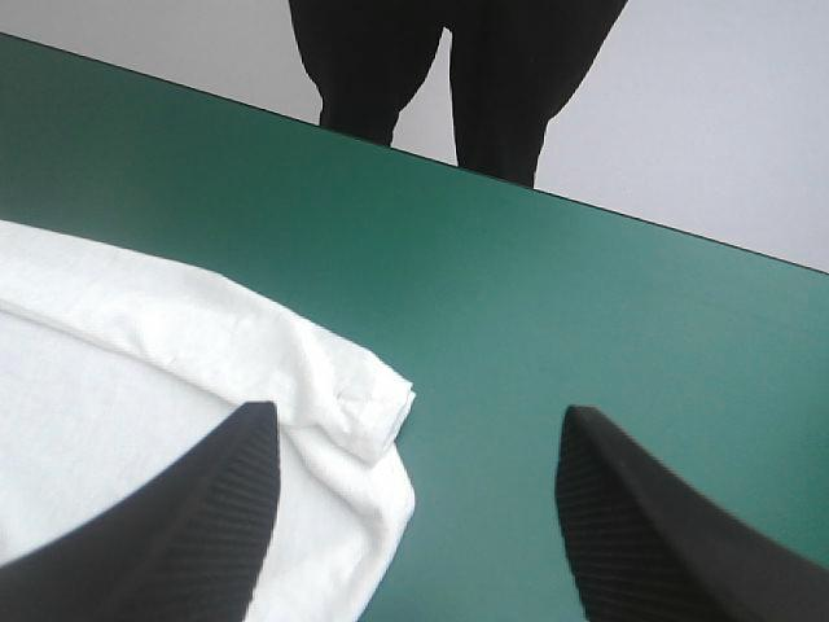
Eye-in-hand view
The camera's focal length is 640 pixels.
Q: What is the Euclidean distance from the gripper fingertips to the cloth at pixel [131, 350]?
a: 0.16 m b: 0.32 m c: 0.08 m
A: b: 0.32 m
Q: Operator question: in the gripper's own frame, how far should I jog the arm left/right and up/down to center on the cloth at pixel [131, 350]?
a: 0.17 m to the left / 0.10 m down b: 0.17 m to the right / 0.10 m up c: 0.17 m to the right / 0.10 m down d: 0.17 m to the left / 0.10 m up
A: a: 0.17 m to the left / 0.10 m down
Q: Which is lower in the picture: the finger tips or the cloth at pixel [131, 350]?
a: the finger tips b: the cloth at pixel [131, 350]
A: a: the finger tips
